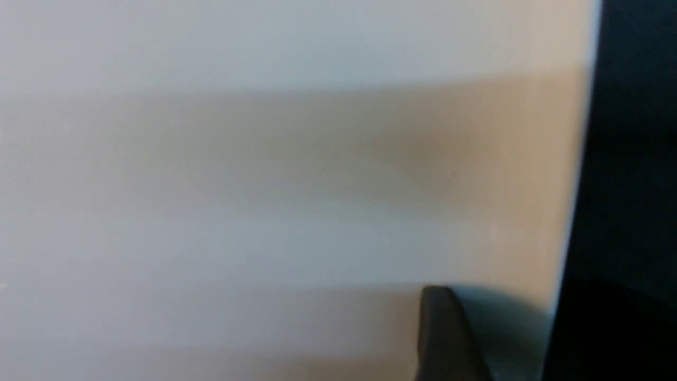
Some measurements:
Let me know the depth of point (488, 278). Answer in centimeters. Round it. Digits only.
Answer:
12
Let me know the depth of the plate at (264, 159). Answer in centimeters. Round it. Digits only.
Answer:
12
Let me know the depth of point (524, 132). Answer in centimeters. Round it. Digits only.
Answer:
11
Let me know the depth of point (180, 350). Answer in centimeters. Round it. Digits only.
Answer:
14
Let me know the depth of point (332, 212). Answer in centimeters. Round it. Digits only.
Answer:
12
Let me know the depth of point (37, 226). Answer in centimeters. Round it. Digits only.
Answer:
14
